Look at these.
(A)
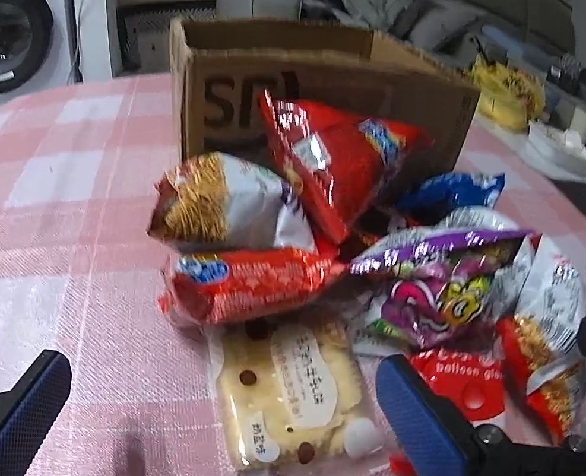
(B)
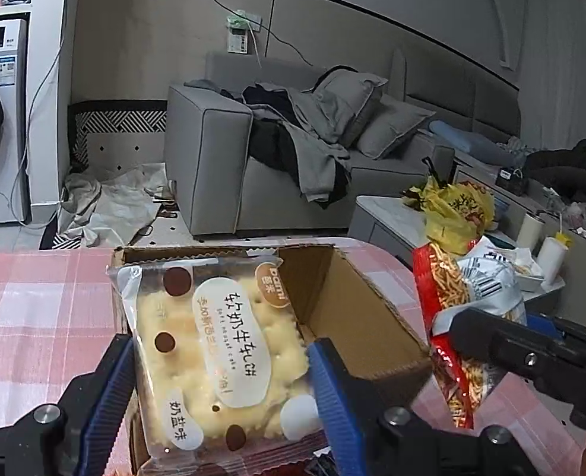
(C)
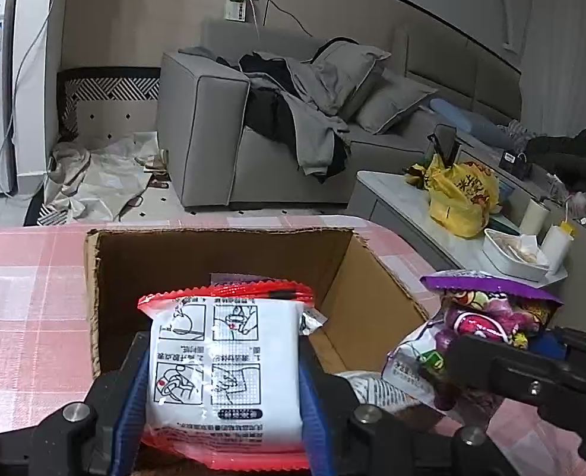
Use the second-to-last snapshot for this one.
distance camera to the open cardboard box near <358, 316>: 0.385 m
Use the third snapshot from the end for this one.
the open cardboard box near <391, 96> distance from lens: 0.270 m
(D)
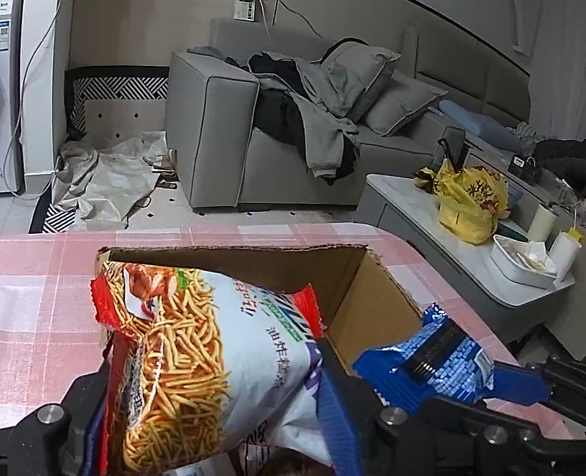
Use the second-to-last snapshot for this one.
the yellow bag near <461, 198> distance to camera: 1.117 m
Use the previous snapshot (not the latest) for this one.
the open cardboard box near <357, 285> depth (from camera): 0.346 m
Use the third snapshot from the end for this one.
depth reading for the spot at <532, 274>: 1.055 m
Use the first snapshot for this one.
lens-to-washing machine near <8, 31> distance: 1.189 m
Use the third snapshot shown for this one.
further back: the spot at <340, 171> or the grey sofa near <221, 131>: the spot at <340, 171>
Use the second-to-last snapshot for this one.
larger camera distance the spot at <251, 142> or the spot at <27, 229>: the spot at <251, 142>
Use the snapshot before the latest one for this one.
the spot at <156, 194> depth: 1.409 m
